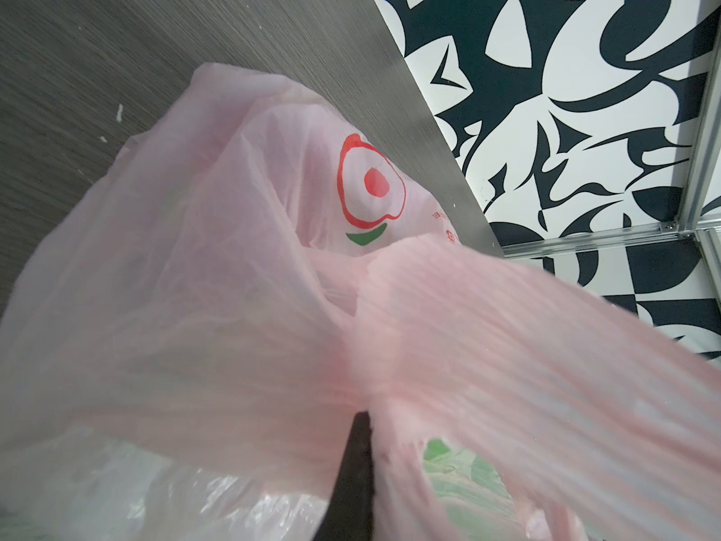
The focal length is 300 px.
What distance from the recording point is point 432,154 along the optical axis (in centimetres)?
53.5

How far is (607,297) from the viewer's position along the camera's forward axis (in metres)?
0.805

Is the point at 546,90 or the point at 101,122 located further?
the point at 546,90

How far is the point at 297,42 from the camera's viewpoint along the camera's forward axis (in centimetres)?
28.8

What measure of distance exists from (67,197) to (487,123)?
0.674 meters

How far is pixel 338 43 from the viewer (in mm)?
344

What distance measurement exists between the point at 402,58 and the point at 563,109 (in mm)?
339

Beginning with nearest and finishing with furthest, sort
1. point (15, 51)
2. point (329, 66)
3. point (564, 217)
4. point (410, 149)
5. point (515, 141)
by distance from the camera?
point (15, 51) → point (329, 66) → point (410, 149) → point (515, 141) → point (564, 217)

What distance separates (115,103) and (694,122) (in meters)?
0.871

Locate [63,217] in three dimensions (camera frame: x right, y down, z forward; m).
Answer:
(-0.143, -0.024, 0.148)

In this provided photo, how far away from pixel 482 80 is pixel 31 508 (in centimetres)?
69.0

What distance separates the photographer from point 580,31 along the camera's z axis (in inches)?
17.73

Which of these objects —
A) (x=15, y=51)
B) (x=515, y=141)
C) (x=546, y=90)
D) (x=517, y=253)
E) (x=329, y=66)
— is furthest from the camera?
(x=517, y=253)

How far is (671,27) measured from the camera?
42.5 cm

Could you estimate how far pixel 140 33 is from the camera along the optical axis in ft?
0.593

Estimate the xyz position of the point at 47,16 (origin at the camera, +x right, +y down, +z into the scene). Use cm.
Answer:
(-15.4, -11.7, 14.9)

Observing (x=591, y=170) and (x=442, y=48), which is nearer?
(x=442, y=48)

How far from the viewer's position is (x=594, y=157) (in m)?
0.648

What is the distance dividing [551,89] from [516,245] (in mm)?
518

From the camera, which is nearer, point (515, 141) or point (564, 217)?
point (515, 141)

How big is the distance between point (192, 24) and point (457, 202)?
1.722 ft

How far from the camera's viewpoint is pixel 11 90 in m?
0.138

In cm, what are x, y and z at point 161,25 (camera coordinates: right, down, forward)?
(-12.6, -14.6, 19.0)
